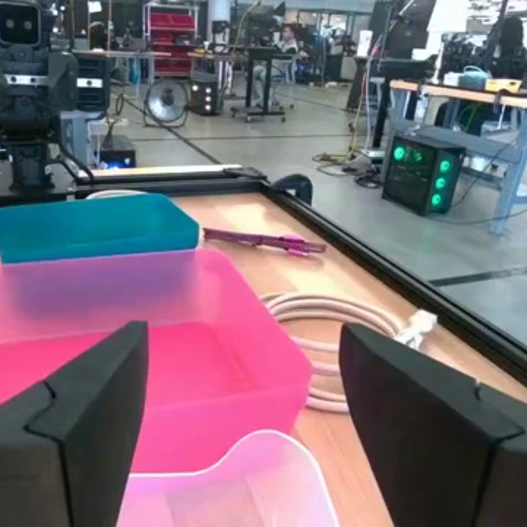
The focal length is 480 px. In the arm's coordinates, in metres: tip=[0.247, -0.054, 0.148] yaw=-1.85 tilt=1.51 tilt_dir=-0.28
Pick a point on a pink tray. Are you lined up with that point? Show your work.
Pink tray: at (259, 489)
Going straight down, the gripper lands: below the image
Error right in the image: about 0.025 m
Error up in the image: about 0.104 m
Image right, in the arm's axes = (cos(yaw), sin(yaw)) = (cos(-1.85), sin(-1.85)) = (-0.276, -0.961)
Image up, in the arm's axes = (-sin(yaw), cos(yaw)) = (0.961, -0.276)
Move = error right * image right + error up * image up = 0.025 * (-0.276, -0.961) + 0.104 * (0.961, -0.276) = (0.093, -0.053) m
Target = tip + move = (0.247, -0.054) + (0.093, -0.053) = (0.340, -0.107) m
Length of the move = sqrt(0.093^2 + (-0.053)^2) = 0.107 m
Lined up (within 0.02 m)? 0.107 >= 0.02, so no
